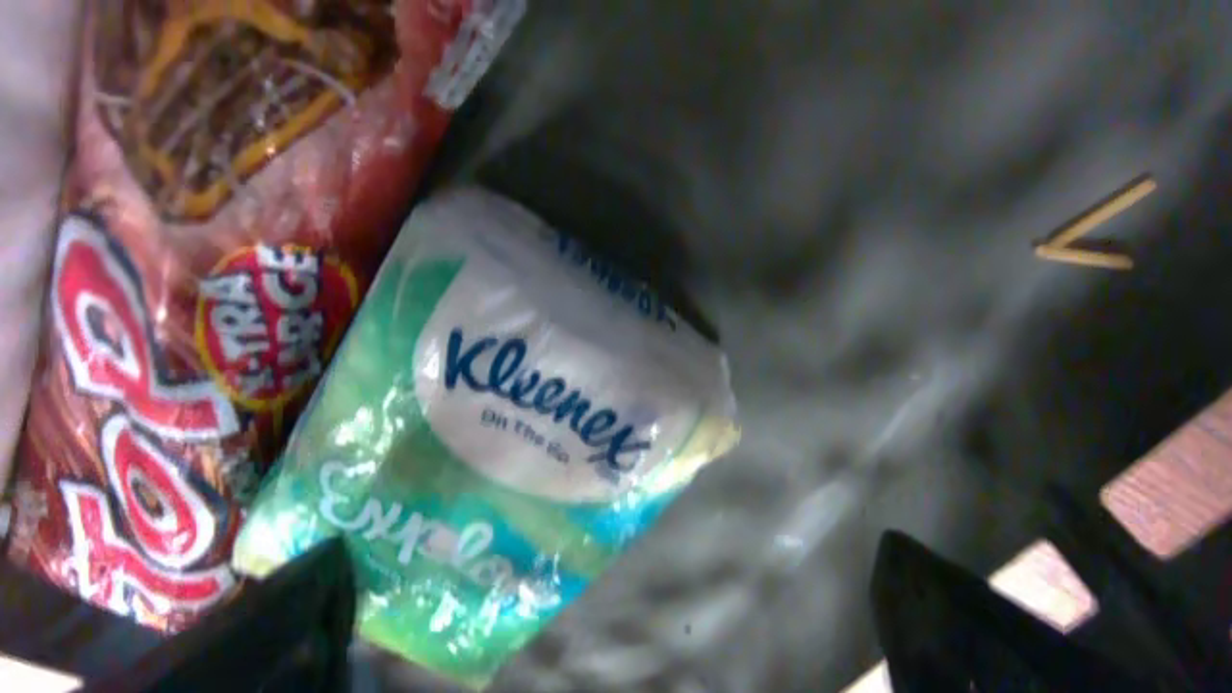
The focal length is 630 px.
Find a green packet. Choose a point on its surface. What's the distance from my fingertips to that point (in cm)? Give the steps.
Where the fingertips would meet: at (612, 569), depth: about 9.5 cm
Green packet: at (520, 414), depth: about 8.2 cm
Ahead = object depth - fingertip depth = 8.2 - 9.5 = -1.3 cm
Right of the fingertips: about -1.2 cm
Down from the fingertips: about -2.5 cm
Distance = sqrt(ahead^2 + right^2 + down^2) = sqrt((-1.3)^2 + (-1.2)^2 + (-2.5)^2) = 3.1 cm
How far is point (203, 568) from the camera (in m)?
0.12
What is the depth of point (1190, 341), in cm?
10.6
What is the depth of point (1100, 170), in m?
0.09
